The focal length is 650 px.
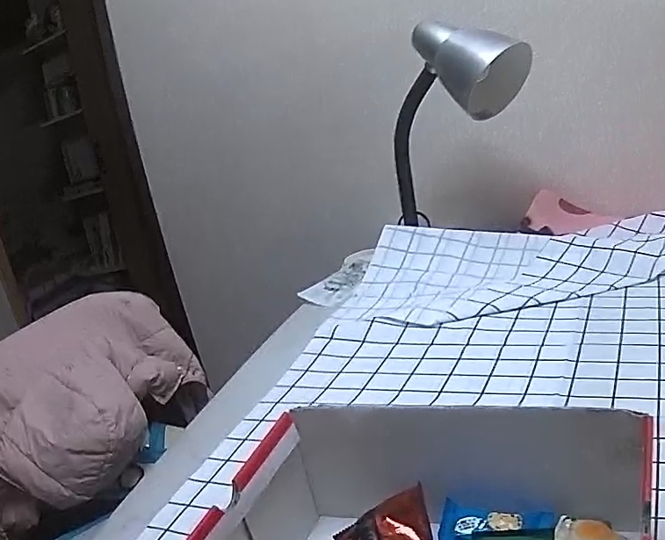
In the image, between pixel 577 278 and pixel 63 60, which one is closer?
pixel 577 278

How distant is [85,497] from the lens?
1065 millimetres

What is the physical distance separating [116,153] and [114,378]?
75.88 inches

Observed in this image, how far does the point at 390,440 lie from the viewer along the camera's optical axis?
1.581 feet

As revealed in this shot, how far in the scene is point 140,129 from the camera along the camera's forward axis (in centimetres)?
142.2

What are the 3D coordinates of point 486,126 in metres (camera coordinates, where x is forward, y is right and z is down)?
(1.176, 0.275, -0.272)

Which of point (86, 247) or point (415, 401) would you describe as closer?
point (415, 401)

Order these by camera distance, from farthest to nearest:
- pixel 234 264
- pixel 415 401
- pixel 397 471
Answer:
pixel 234 264 > pixel 415 401 > pixel 397 471

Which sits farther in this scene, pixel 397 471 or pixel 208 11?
pixel 208 11

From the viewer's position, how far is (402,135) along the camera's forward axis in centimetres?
106.6

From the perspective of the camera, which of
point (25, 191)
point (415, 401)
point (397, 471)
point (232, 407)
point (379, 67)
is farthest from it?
point (25, 191)

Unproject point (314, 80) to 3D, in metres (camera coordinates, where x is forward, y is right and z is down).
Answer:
(1.252, -0.042, -0.374)

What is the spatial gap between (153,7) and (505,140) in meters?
0.789

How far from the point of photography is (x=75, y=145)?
10.748 feet

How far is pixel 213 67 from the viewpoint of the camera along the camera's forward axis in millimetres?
1312

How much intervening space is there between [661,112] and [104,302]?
111.5 centimetres

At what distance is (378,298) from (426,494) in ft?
1.688

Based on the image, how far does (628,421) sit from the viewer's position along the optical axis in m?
0.399

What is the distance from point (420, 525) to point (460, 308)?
1.539 feet

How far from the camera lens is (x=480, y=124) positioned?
1.175 m

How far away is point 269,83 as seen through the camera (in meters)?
1.287

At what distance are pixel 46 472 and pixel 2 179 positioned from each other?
2616 millimetres

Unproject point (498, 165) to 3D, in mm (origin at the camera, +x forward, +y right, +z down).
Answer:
(1192, 303, -202)
